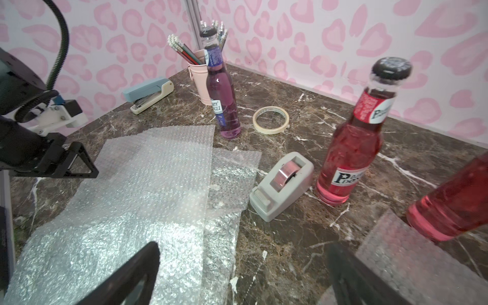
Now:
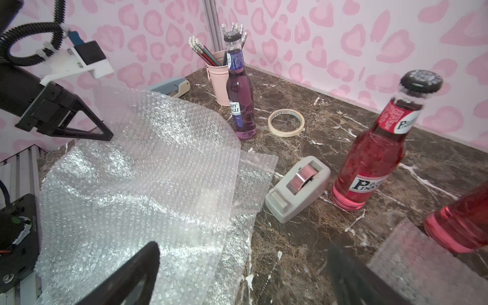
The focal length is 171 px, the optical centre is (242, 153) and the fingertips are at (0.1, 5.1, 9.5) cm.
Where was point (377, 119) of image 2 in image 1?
[353, 110]
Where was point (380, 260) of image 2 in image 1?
[364, 253]
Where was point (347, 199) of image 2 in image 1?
[331, 193]
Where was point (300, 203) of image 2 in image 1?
[284, 200]
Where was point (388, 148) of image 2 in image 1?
[365, 138]
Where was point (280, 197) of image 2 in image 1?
[263, 195]
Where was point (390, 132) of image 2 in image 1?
[365, 122]
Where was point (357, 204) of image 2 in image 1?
[340, 198]
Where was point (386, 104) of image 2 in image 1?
[361, 94]
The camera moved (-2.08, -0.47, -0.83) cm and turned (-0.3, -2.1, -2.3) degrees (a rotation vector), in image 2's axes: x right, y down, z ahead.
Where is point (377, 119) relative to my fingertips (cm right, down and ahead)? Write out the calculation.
Same point in image 1: (353, 110)
Lens distortion: small
Without the rotation = (353, 110) rotated by (0.3, 2.1, 2.3) degrees = (364, 113)
Shift in x = 364 − 377 = -13 px
Pixels from centre = 364 − 242 = 122 px
Depth = (focal length × move right − pixels from centre × move ahead) / shift = (171 × (-2.08) − 122 × (-0.83)) / (-13) = (-355.68 − (-101.26)) / (-13) = -254.42 / (-13) = 19.6 cm
Right of the camera ≈ 15.6 cm
Down from the camera ≈ -3.6 cm
Offset = (right, down, depth) − fingertips = (15.6, -3.6, 19.6) − (0.1, 5.1, 9.5) = (15.5, -8.7, 10.1) cm
Between the fingers? no
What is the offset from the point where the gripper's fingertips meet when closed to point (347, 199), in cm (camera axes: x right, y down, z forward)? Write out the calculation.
Same point in image 1: (331, 193)
Lens distortion: small
Without the rotation = (331, 193) rotated by (0.3, 2.1, 2.3) degrees = (337, 197)
Shift in x = 337 − 347 = -10 px
Pixels from centre = 337 − 242 = 95 px
Depth = (focal length × move right − pixels from centre × move ahead) / shift = (171 × (-2.08) − 95 × (-0.83)) / (-10) = (-355.68 − (-78.85)) / (-10) = -276.83 / (-10) = 27.7 cm
Right of the camera ≈ 17.0 cm
Down from the camera ≈ 7.0 cm
Offset = (right, down, depth) − fingertips = (17.0, 7.0, 27.7) − (0.1, 5.1, 9.5) = (16.9, 1.9, 18.2) cm
Between the fingers? no
